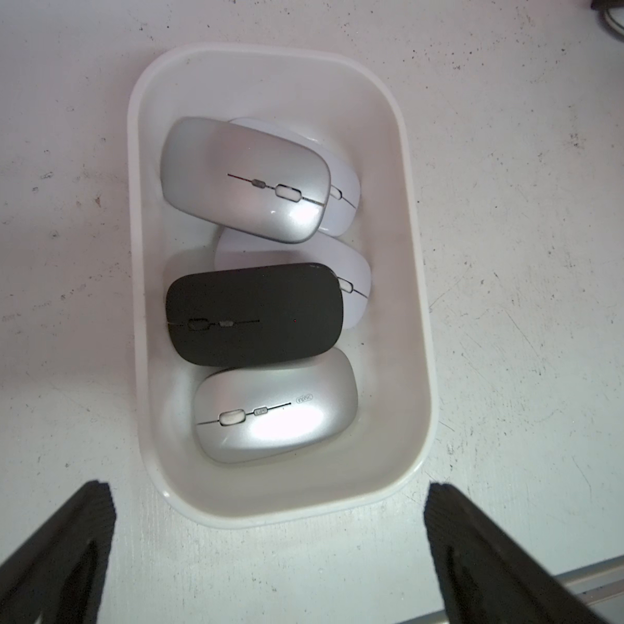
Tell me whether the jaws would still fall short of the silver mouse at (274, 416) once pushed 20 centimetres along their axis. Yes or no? no
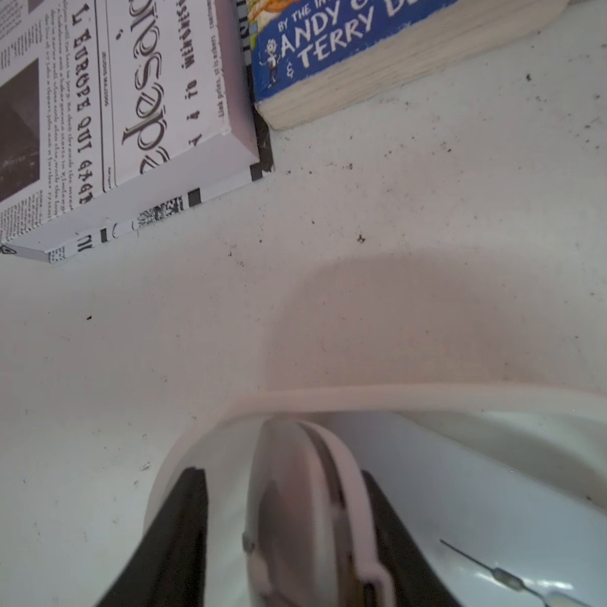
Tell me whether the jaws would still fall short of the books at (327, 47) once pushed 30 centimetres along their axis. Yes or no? no
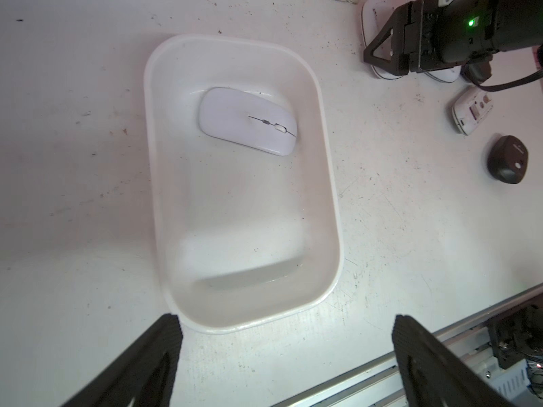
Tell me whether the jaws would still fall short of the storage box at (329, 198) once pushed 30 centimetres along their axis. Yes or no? no
